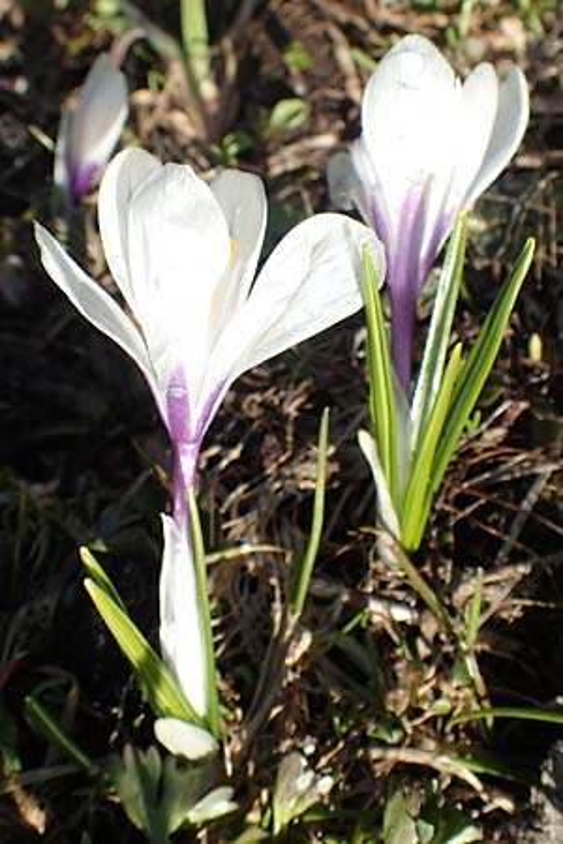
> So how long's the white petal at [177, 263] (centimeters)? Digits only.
3.4
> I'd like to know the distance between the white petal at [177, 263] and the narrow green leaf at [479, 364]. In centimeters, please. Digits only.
6.5
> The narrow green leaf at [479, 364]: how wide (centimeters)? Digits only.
0.4
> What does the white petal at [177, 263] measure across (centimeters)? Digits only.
1.6
